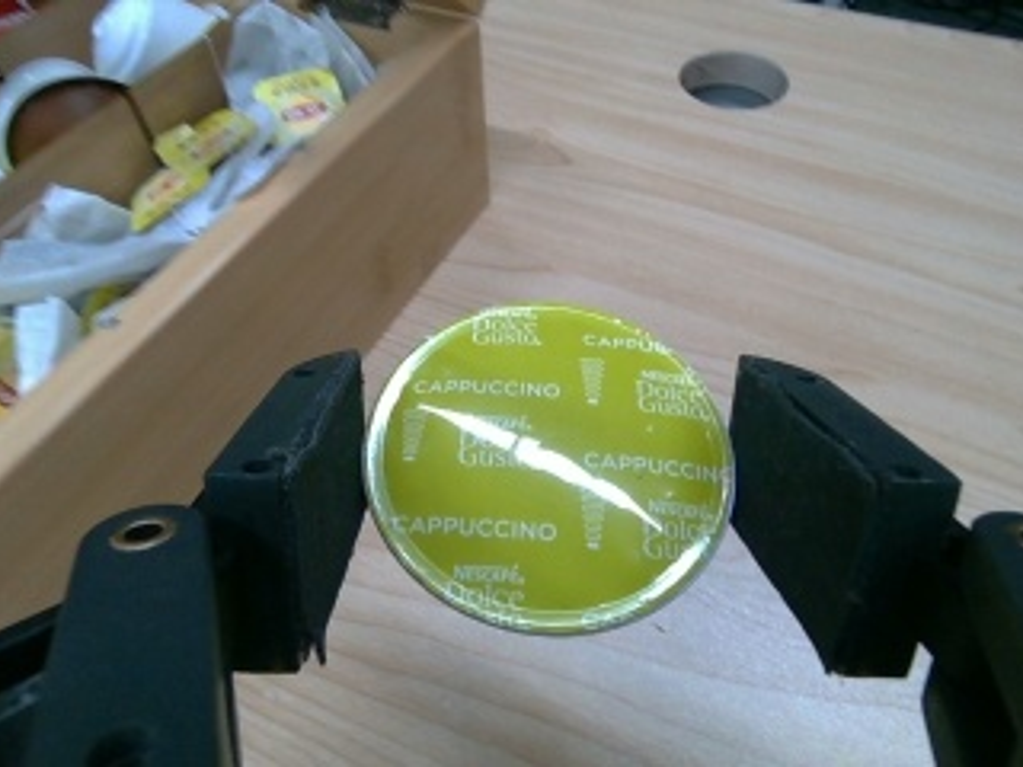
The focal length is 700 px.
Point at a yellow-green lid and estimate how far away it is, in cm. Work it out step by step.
Position in the image: (551, 455)
Opposite edges: (369, 469), (730, 469)
Size in the image = 730 − 369 = 361 px
Real size ≈ 4.5 cm
Depth = focal length × real size ÷ size in the image = 700 × 4.5 ÷ 361 = 8.7 cm
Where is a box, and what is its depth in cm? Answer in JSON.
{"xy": [282, 292], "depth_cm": 18.5}
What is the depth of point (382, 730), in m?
0.169
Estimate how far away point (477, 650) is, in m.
0.178
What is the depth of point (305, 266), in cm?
19.0
